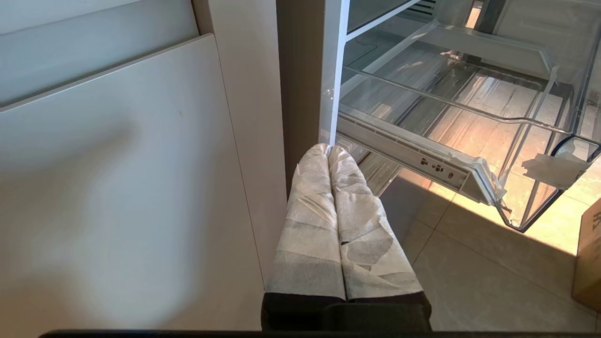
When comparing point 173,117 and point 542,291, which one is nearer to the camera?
point 173,117

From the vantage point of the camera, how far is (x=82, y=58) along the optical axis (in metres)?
0.15

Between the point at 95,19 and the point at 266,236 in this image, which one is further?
the point at 266,236

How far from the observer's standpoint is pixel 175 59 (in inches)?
7.04

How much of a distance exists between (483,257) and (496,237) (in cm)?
11.8

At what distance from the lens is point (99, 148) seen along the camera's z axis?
0.549ft

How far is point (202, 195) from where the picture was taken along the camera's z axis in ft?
0.82

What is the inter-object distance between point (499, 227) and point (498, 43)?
869mm

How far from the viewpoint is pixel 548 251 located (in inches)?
45.41

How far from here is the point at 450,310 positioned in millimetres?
1010

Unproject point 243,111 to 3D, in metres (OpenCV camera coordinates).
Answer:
(-0.046, -0.051, 0.245)

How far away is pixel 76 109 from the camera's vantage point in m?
0.15

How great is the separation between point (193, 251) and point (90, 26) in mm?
191

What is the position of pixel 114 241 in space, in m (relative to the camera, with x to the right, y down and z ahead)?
(-0.125, 0.046, 0.202)

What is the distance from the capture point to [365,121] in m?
0.41

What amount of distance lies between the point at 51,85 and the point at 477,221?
1405mm

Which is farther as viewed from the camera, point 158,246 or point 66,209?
point 158,246

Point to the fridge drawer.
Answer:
[540, 126]
